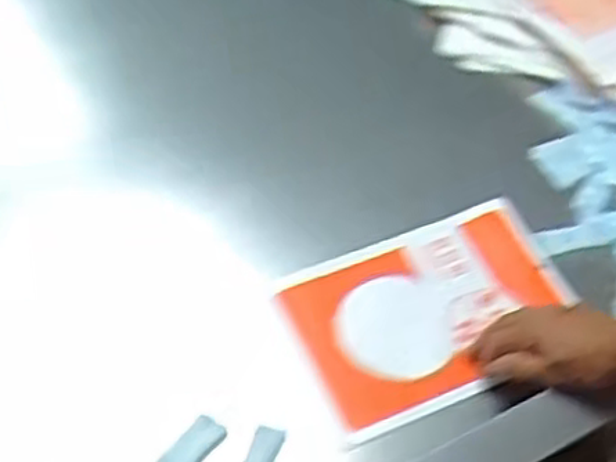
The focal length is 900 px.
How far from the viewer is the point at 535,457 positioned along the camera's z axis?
0.617 metres

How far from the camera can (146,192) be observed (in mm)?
1651

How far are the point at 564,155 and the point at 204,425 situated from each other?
0.445m

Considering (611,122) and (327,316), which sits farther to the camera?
(611,122)

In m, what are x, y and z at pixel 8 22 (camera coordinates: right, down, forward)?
(-0.378, -0.263, 1.239)

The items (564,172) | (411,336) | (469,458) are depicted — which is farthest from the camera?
(564,172)

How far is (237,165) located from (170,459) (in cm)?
111.9

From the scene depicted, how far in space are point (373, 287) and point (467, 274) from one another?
8.5 cm

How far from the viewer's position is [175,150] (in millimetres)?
1640

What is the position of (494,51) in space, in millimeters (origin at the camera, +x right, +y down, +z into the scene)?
(198, -189, 953)

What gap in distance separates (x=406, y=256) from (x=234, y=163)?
0.984 meters

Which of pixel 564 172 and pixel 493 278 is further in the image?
pixel 564 172

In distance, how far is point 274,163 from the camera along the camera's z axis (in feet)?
5.873

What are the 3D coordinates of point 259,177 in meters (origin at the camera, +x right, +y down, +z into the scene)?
(-0.091, -0.102, 1.795)

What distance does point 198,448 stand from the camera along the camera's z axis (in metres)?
0.671

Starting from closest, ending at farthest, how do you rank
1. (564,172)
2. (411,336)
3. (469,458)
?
(469,458), (411,336), (564,172)

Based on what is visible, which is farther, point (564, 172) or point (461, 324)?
point (564, 172)

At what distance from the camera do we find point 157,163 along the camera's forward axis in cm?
163.4

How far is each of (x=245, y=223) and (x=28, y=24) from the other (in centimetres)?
66.0

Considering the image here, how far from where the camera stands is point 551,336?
0.647 m

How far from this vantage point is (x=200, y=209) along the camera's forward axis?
1.755 m

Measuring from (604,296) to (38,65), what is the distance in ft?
2.930

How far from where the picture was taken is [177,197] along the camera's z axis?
1706 mm
